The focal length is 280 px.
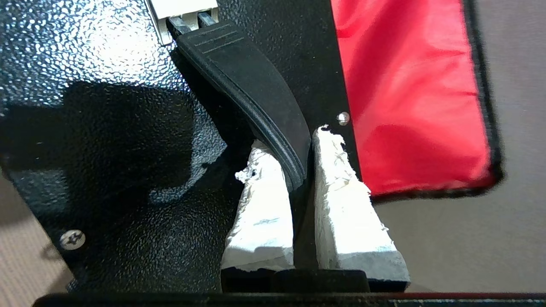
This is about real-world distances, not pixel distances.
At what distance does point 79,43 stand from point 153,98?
3.6 centimetres

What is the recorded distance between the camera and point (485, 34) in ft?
0.760

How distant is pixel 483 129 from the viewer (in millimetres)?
247

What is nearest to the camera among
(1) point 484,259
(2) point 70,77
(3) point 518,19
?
(2) point 70,77

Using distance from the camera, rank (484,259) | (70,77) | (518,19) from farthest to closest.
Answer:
(484,259) → (518,19) → (70,77)

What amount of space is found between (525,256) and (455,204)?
0.068 m

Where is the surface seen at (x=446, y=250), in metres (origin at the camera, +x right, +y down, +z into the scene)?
(0.196, 0.110, 0.311)

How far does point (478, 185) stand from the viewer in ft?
0.869

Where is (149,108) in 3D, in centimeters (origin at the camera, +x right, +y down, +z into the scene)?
(-6.1, -2.2, 13.5)

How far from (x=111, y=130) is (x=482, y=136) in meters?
0.290

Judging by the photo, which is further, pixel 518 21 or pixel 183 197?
pixel 518 21

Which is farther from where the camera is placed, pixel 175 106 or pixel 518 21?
pixel 518 21

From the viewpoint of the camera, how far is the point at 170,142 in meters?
0.143

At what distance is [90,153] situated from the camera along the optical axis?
0.124 meters

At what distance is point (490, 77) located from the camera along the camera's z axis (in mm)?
236

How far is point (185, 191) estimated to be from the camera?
150 mm

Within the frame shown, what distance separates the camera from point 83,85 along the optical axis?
120mm

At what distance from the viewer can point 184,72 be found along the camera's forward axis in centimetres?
13.9

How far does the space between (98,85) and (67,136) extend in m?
0.026

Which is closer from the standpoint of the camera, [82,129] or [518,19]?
[82,129]

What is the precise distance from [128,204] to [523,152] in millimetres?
299

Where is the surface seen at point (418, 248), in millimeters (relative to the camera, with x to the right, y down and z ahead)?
(180, 118, 341)

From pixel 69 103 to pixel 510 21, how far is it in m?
0.304
